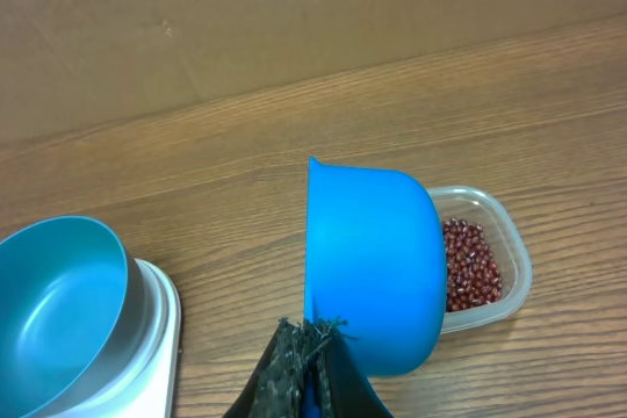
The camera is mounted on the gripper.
Input: Where does the scale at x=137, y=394 lie vertically with respect to the gripper's line of approach, according to the wrist camera? Answer in a sentence.
Output: It's 20.8 cm down.
Input: How far must you still advance to be level with the bowl at x=465, y=202? Tell me briefly.
Output: 22.8 cm more.
Input: Is the bowl at x=465, y=202 positioned to the left or right of the gripper in this frame? Answer in a sentence.
Output: I'd say right.
